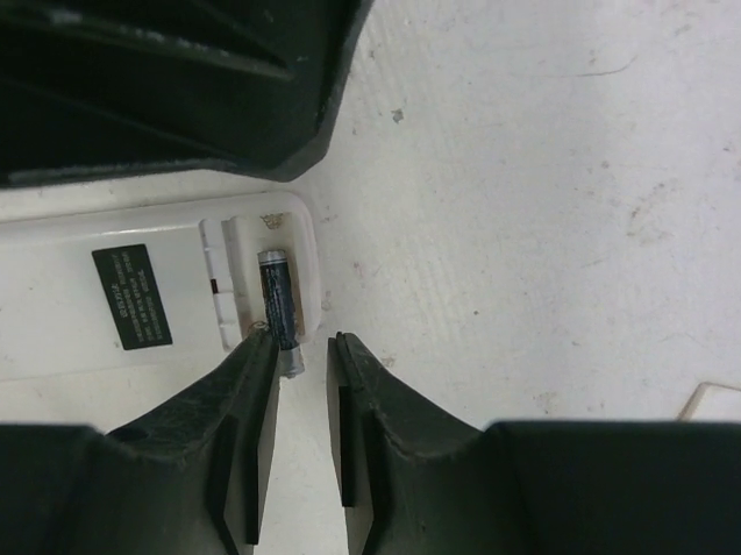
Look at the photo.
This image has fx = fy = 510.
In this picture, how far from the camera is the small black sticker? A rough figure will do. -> approximately 16 cm
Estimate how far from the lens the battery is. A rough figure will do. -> approximately 17 cm
